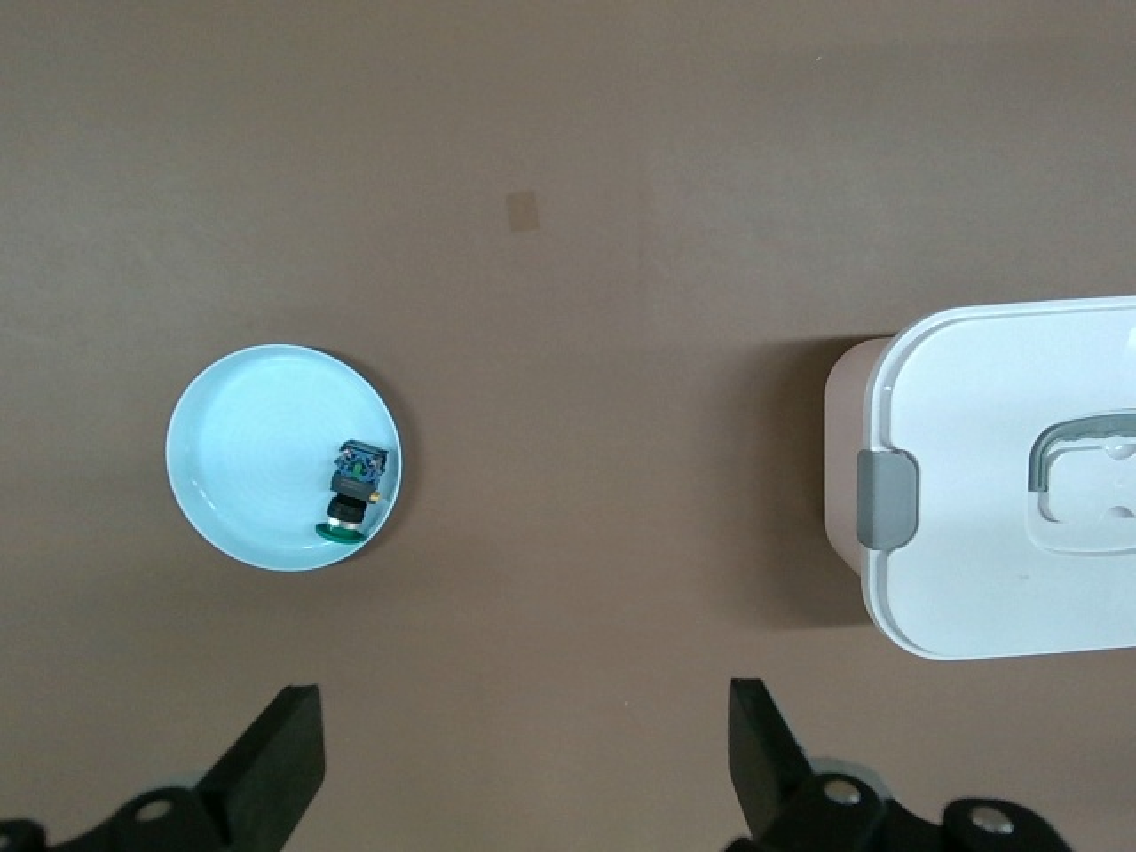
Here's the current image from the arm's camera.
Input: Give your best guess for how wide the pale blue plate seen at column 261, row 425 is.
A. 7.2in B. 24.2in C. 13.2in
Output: A. 7.2in
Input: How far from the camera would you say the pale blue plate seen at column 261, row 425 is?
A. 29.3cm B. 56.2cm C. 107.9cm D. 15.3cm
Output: B. 56.2cm
